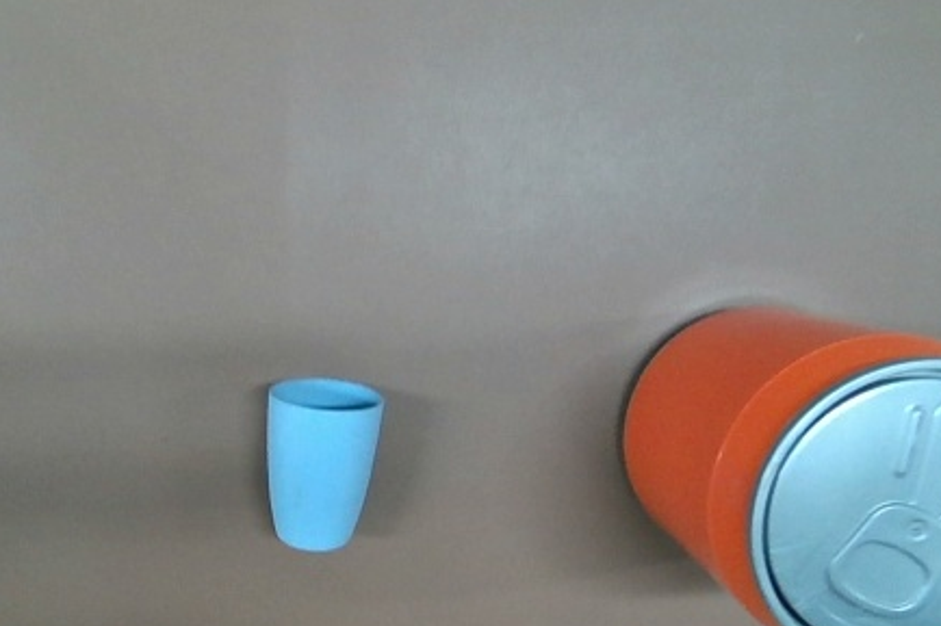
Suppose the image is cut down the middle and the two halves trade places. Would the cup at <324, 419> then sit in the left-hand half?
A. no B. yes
A
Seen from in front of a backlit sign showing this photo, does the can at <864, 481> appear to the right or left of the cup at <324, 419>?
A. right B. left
A
